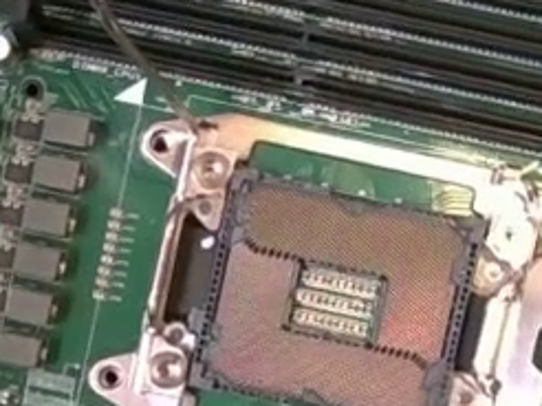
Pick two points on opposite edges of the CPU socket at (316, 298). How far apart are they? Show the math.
Real size ≈ 8.6 cm
Edges: (156, 262), (532, 347)
Apparent size = √((532 - 156)² + (347 - 262)²) = 385 px
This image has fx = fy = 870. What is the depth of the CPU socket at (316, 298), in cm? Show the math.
Distance = focal length · real size / apparent size = 870 · 8.6 / 385 = 19.4 cm
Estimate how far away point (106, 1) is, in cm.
20.1
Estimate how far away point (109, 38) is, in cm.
19.6
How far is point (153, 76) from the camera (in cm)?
20.1
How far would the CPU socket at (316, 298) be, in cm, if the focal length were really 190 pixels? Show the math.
Distance = focal length · real size / apparent size = 190 · 8.6 / 385 = 4.2 cm
